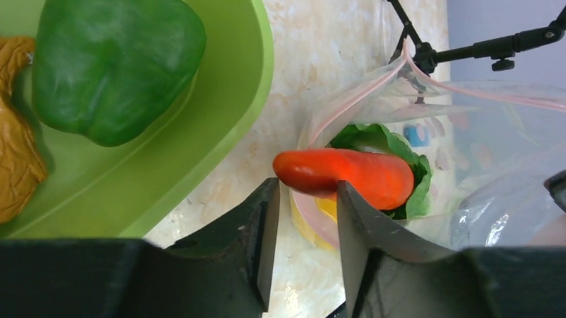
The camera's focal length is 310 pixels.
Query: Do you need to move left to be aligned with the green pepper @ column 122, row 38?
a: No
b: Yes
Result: b
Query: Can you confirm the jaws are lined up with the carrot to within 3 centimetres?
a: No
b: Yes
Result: b
